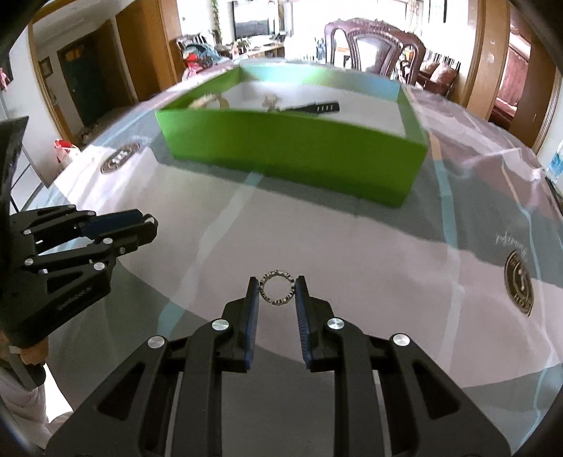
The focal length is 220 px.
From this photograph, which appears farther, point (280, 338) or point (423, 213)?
point (423, 213)

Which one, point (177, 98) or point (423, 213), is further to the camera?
point (177, 98)

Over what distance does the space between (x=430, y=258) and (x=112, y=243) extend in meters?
0.244

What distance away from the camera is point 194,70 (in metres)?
2.208

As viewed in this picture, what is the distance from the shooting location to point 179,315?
137 mm

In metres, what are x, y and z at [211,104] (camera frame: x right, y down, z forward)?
(-0.085, -0.158, 0.235)

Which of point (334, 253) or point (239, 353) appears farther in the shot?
point (334, 253)

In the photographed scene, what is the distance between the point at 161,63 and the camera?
2.119 metres

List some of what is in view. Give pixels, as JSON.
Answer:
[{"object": "silver studded ring", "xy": [277, 287]}]

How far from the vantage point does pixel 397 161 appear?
0.487 feet

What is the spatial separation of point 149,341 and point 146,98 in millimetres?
4343

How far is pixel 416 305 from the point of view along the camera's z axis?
131mm

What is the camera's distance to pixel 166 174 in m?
0.235

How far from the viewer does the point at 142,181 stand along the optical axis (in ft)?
0.745

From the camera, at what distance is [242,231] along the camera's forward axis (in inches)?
7.11

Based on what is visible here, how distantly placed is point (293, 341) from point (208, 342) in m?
0.076

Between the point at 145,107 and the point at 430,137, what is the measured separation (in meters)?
0.650

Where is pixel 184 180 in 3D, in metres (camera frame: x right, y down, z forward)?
(-0.106, -0.054, 0.224)
